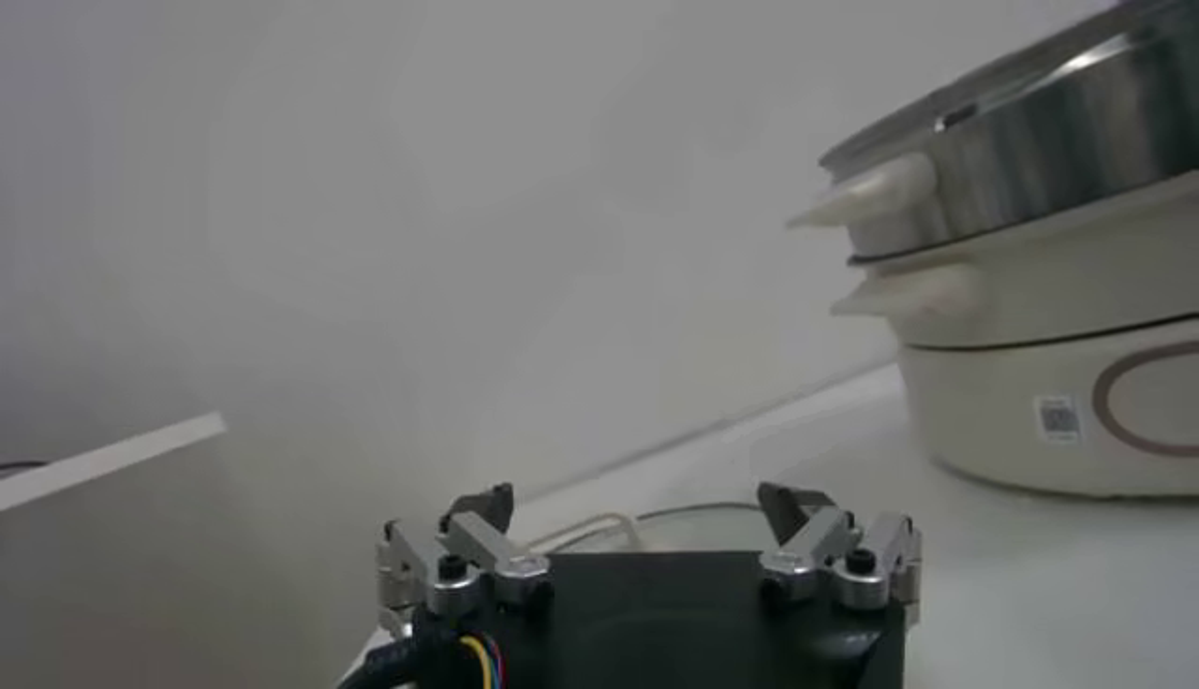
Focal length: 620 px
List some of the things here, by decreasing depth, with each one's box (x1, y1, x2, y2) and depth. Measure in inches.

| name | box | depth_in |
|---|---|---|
| white strip | [508, 363, 905, 539] | 23.6 |
| white strip | [0, 412, 227, 511] | 15.5 |
| white electric cooker | [792, 0, 1199, 496] | 10.8 |

